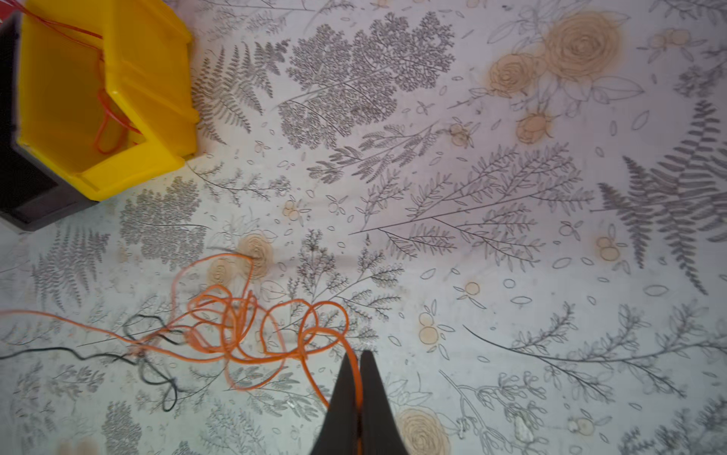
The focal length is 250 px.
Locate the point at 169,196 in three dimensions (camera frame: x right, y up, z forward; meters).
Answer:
(-0.199, 0.025, 0.267)

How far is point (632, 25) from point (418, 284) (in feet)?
0.659

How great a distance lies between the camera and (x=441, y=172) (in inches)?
7.26

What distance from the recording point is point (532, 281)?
0.160m

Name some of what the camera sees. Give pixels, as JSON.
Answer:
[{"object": "orange cable", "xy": [236, 315]}]

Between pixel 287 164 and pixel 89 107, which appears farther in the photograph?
pixel 89 107

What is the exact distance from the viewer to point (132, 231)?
0.922 feet

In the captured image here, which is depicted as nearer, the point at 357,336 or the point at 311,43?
the point at 357,336

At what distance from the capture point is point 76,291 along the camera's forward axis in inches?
11.91

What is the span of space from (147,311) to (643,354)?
0.396 m

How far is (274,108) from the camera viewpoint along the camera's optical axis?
0.775ft

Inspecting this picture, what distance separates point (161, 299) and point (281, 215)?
0.159 meters

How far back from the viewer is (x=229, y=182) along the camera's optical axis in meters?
0.245

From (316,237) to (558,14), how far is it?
224 millimetres

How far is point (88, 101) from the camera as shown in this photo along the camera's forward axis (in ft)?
0.860

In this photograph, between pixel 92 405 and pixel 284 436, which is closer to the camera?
pixel 284 436

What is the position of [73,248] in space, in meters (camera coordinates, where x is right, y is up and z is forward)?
(-0.351, -0.031, 0.312)

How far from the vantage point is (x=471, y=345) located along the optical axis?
0.550 feet
